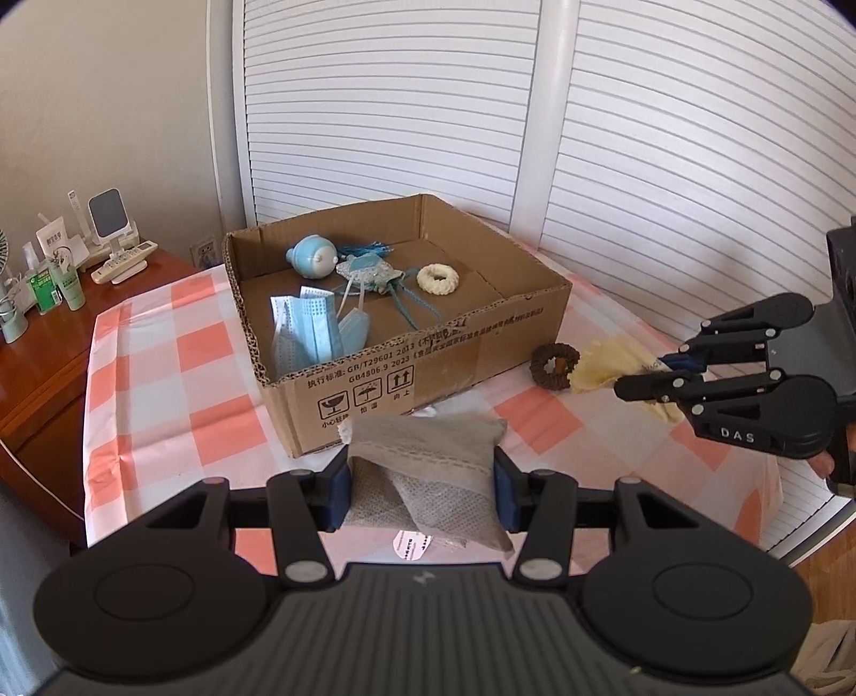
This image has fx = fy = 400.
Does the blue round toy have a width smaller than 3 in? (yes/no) Yes
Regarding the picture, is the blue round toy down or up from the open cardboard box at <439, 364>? Up
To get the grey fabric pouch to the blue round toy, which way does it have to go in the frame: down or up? Up
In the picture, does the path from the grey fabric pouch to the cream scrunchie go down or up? Up
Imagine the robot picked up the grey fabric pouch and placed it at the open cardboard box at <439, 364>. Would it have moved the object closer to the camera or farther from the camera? Farther
